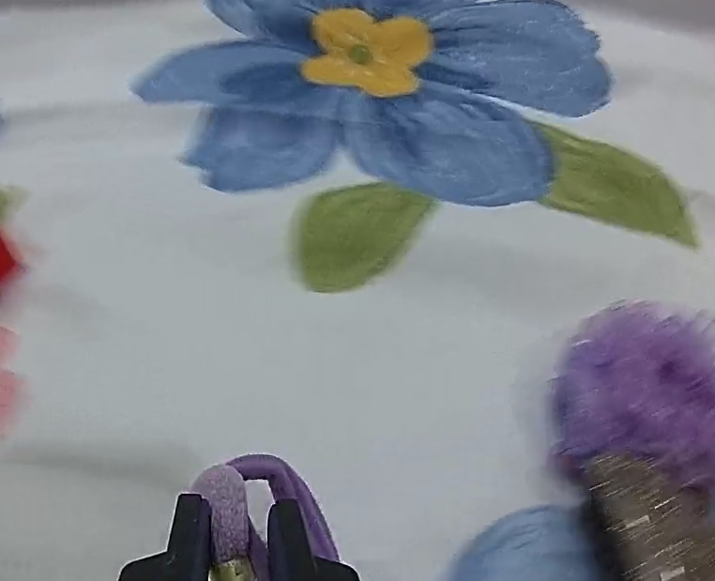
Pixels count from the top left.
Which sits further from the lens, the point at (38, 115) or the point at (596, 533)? the point at (38, 115)
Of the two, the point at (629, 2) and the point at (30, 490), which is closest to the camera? the point at (30, 490)
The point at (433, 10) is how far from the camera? 13.3 inches
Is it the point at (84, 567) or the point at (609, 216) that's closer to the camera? the point at (84, 567)
